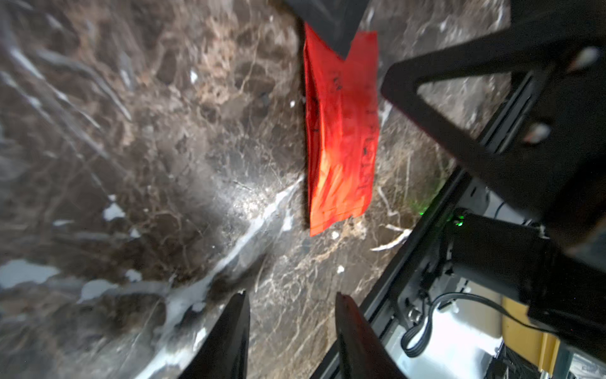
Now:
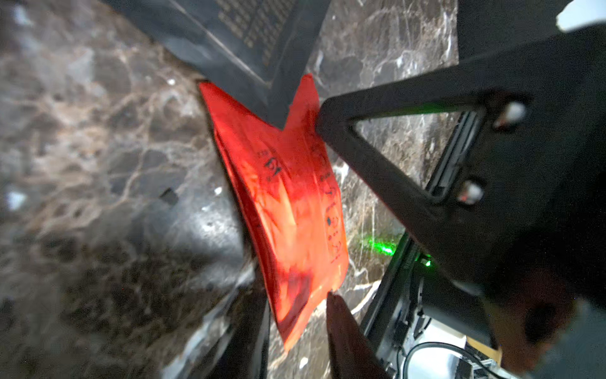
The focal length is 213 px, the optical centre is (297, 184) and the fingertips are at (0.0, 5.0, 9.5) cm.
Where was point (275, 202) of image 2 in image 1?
[333, 110]
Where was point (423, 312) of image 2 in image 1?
[452, 271]
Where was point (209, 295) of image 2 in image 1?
[281, 180]
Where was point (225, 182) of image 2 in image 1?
[297, 98]
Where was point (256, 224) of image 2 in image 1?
[315, 128]
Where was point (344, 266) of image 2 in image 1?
[368, 200]
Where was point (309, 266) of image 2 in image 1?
[342, 177]
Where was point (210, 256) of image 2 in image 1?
[283, 151]
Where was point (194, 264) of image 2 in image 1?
[274, 152]
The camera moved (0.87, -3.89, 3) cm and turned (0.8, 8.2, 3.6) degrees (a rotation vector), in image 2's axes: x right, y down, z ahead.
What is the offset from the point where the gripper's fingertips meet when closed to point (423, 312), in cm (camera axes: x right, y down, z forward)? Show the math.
Same point in image 1: (452, 271)
Lens distortion: small
Corrected for the turn = (452, 271) rotated by (-0.8, -8.2, -3.6) degrees = (415, 258)
Shift in y = 258 - 312 = -54 px
Pixels from centre = 258 - 184 = 74 px
Depth = (focal length × move down - pixels from centre × move ahead) / shift = (213 × (-3.89) - 74 × 3) / (-54) = (-828.57 - 222) / (-54) = -1050.57 / (-54) = 19.5 cm
Right of the camera ≈ 11.6 cm
Down from the camera ≈ 11.1 cm
Offset = (right, down, depth) - fingertips = (11.6, 11.1, 19.5) - (0.0, 5.0, 9.5) = (11.6, 6.1, 10.0) cm
Between the fingers? no
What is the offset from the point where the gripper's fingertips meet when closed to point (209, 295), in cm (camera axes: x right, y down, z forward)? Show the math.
Same point in image 1: (281, 180)
Lens distortion: small
Corrected for the turn = (281, 180) rotated by (-0.8, -8.2, -3.6) degrees = (250, 185)
Shift in y = 185 - 295 = -110 px
Pixels from centre = 185 - 184 = 1 px
Depth = (focal length × move down - pixels from centre × move ahead) / shift = (213 × (-3.89) - 1 × 3) / (-110) = (-828.57 - 3) / (-110) = -831.57 / (-110) = 7.6 cm
Right of the camera ≈ -3.1 cm
Down from the camera ≈ 3.7 cm
Offset = (right, down, depth) - fingertips = (-3.1, 3.7, 7.6) - (0.0, 5.0, 9.5) = (-3.1, -1.3, -1.9) cm
Between the fingers? no
